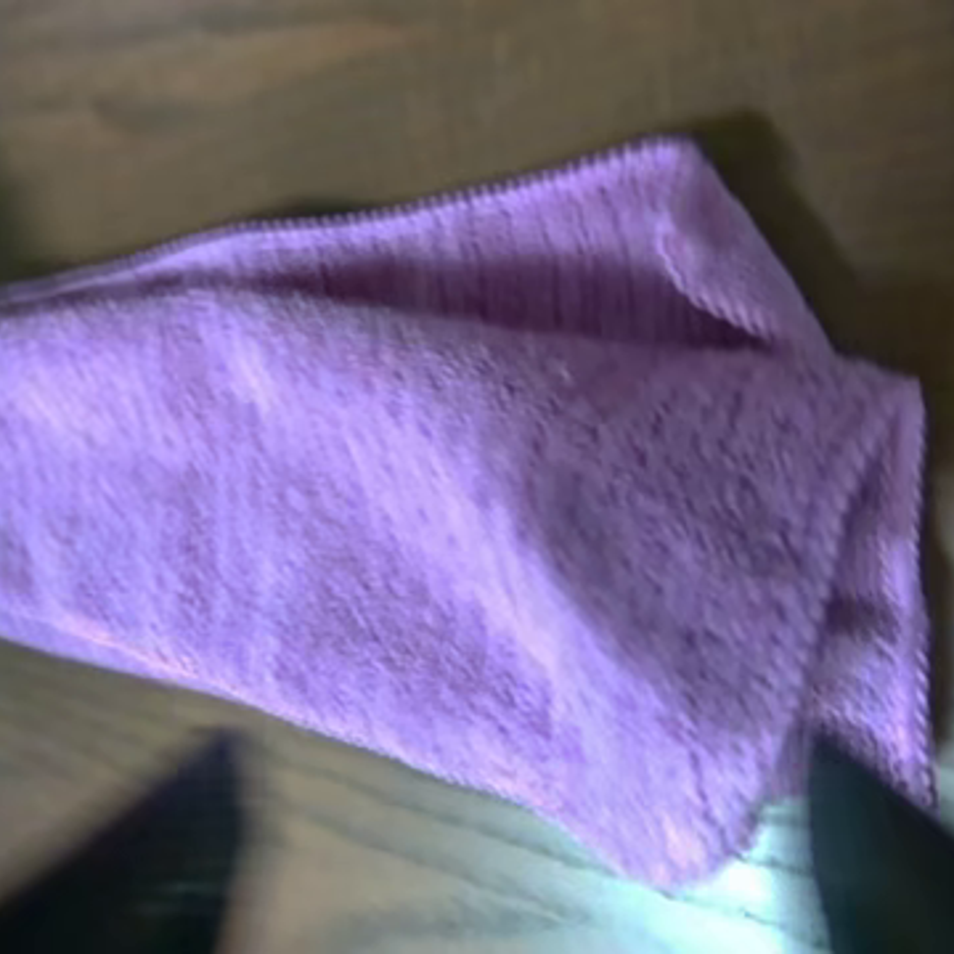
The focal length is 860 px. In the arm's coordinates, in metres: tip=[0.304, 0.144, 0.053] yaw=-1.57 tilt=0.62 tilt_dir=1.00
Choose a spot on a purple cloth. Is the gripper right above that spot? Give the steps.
Purple cloth: at (438, 473)
Where the gripper would land: (624, 700)
Error right in the picture ≈ -0.040 m
Error up in the picture ≈ 0.029 m
Picture right, in the arm's axes = (cos(yaw), sin(yaw)) = (cos(-1.57), sin(-1.57)) = (0.001, -1.000)
Picture up, in the arm's axes = (-sin(yaw), cos(yaw)) = (1.000, 0.001)
Move = error right * picture right + error up * picture up = -0.040 * (0.001, -1.000) + 0.029 * (1.000, 0.001) = (0.029, 0.040) m
Target = tip + move = (0.304, 0.144) + (0.029, 0.040) = (0.333, 0.184) m
Length of the move = sqrt(0.029^2 + 0.040^2) = 0.049 m
Lined up (within 0.02 m)? 0.049 >= 0.02, so no
